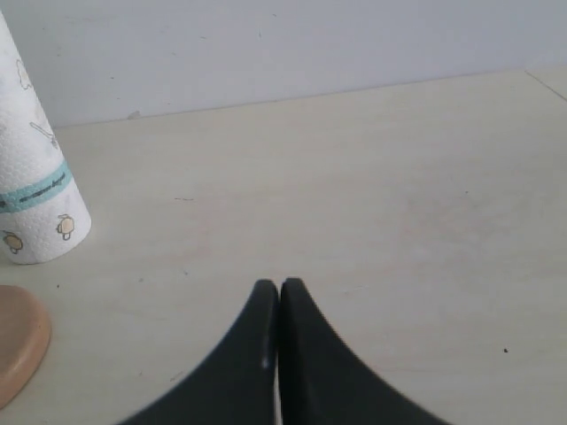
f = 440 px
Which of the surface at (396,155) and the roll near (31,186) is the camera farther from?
surface at (396,155)
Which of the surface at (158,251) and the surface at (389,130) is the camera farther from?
surface at (389,130)
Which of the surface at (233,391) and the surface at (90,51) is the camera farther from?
surface at (90,51)
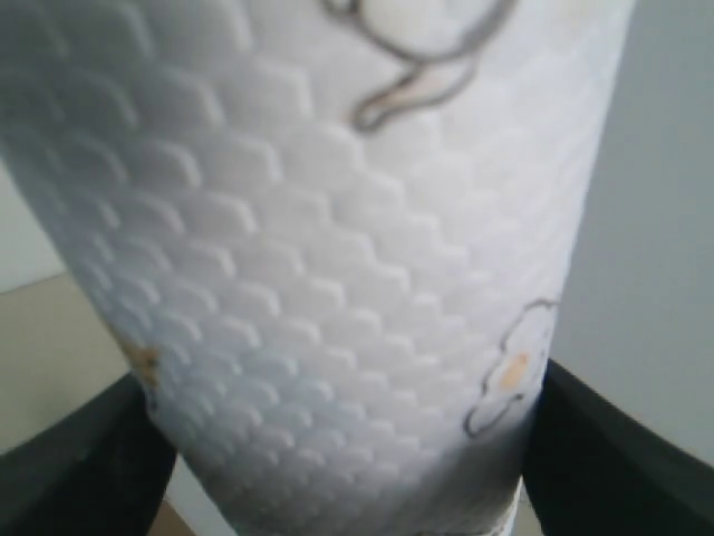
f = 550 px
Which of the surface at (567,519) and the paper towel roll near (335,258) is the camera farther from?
surface at (567,519)
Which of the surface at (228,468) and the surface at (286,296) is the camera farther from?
surface at (228,468)
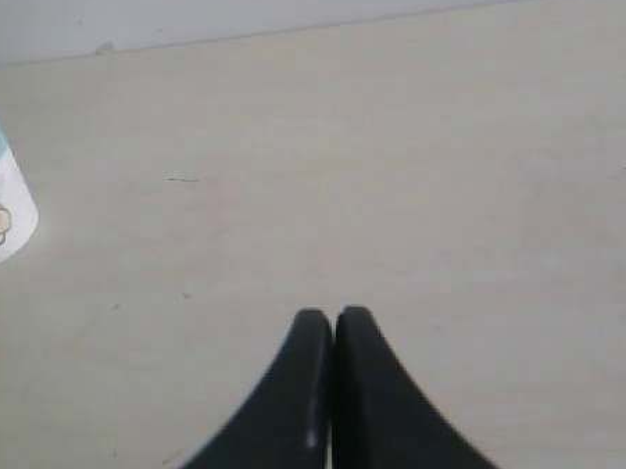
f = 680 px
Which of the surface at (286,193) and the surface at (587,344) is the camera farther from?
surface at (286,193)
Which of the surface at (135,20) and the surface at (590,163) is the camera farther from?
surface at (135,20)
